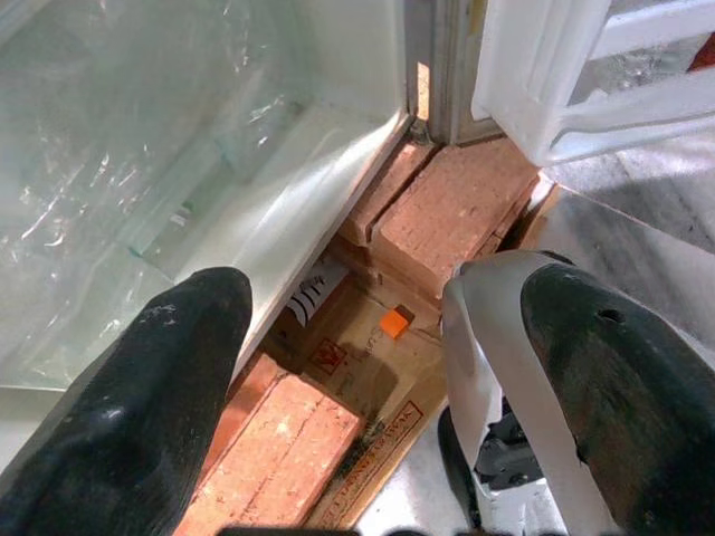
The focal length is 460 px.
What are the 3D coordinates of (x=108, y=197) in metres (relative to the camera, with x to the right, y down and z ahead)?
(-0.176, -0.051, 0.319)

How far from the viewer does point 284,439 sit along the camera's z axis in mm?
448

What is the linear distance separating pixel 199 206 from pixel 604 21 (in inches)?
12.89

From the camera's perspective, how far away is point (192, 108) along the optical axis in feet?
1.141

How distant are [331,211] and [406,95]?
12.8 centimetres

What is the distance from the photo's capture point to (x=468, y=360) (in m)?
0.287

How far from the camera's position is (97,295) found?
1.123 ft

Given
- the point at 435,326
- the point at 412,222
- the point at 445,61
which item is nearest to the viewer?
the point at 445,61

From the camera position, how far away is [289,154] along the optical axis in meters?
0.436

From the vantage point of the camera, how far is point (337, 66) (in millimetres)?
420

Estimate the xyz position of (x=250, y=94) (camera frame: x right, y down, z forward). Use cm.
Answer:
(-9.4, -15.2, 39.4)

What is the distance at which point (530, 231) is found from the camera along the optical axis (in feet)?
1.856

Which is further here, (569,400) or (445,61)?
(445,61)

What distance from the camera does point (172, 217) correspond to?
1.253 ft

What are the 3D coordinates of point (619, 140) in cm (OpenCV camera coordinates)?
(19.3, -9.6, 33.4)

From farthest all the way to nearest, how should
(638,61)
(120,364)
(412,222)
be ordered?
(412,222), (638,61), (120,364)

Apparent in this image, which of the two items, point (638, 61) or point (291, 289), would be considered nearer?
point (638, 61)

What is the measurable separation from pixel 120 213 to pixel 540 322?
1.066 feet

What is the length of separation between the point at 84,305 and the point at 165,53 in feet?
0.622

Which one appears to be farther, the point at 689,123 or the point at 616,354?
the point at 689,123

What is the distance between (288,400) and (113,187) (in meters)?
0.258

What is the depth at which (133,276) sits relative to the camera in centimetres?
36.6

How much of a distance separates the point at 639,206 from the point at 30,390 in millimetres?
747
